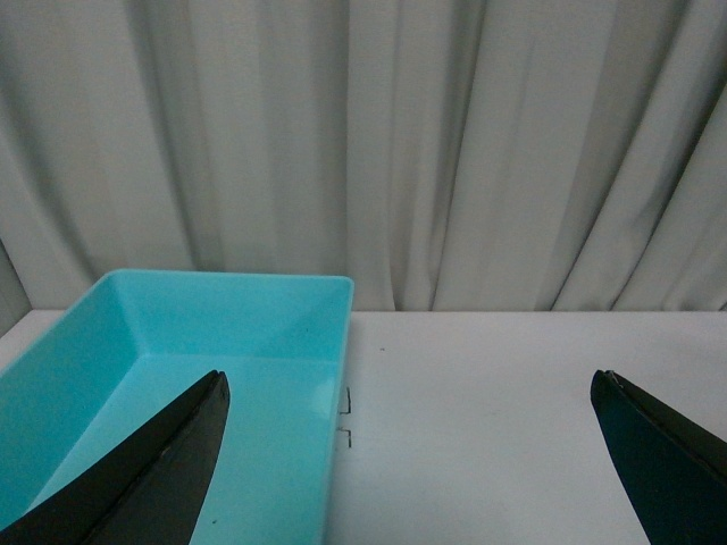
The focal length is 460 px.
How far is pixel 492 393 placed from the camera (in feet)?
1.493

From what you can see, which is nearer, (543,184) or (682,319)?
(543,184)

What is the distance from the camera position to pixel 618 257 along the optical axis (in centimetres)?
52.4

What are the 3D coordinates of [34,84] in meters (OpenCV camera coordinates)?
(-0.304, -0.180, 0.416)

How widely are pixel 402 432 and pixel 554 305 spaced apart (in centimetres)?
28.0

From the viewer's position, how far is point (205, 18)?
37.7cm

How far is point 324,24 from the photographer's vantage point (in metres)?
0.389

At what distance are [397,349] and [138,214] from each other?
0.312 metres

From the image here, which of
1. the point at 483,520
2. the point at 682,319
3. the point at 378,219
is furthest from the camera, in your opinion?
the point at 682,319

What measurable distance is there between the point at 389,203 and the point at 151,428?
0.409m

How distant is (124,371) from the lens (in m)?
0.462

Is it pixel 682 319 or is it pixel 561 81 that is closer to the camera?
pixel 561 81

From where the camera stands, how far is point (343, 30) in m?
0.393

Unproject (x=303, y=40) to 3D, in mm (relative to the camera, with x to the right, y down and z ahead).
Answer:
(-52, -208, 393)

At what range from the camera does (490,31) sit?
379 millimetres

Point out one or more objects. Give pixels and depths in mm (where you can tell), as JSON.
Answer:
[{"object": "turquoise bin", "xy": [228, 319]}, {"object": "pale curtain", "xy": [454, 149], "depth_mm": 458}]

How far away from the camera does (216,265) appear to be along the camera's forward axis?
1.721ft

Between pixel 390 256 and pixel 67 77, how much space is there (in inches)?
13.99
